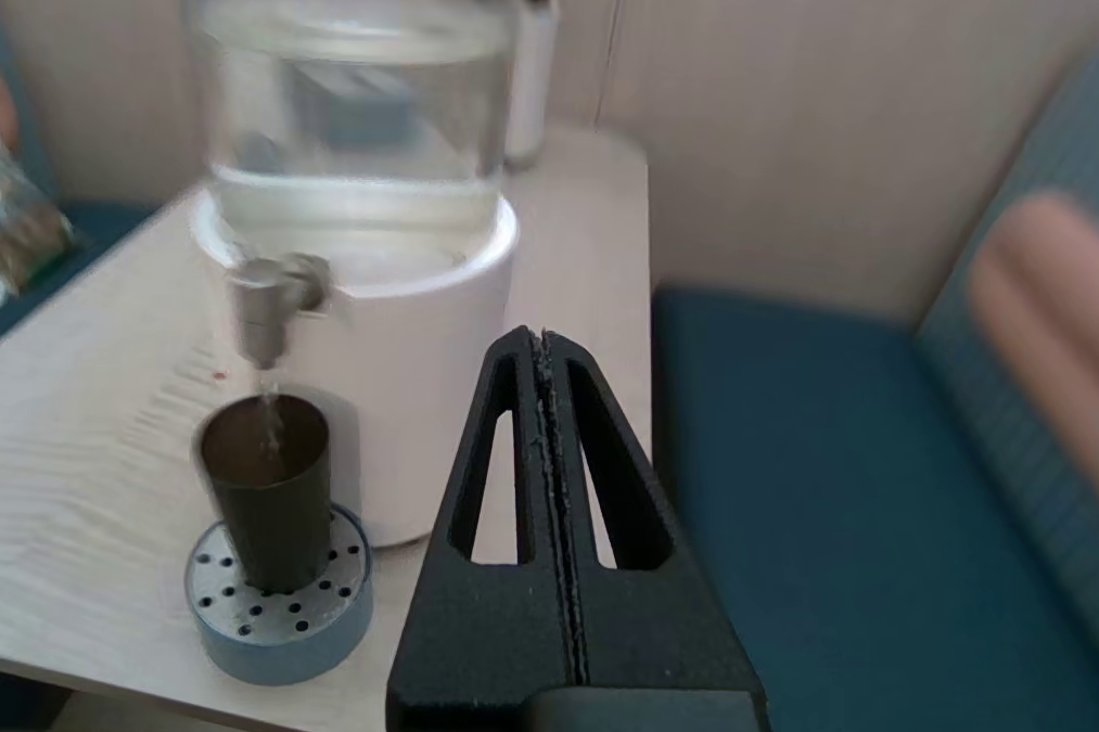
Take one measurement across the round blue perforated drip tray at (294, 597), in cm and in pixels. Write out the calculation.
Physical size ≈ 11.5 cm
Opposite edges: (191, 612), (374, 586)
Size in the image = √((374 − 191)² + (612 − 586)²) = 185 px
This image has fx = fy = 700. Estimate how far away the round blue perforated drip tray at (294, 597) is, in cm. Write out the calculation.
Distance = focal length × physical size / size in the image = 700 × 11.5 / 185 = 43.5 cm
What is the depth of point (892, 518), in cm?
101.0
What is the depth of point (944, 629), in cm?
87.1
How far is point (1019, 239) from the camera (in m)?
1.10
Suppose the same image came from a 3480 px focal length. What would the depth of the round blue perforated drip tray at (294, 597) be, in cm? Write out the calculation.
Distance = focal length × physical size / size in the image = 3480 × 11.5 / 185 = 216.3 cm
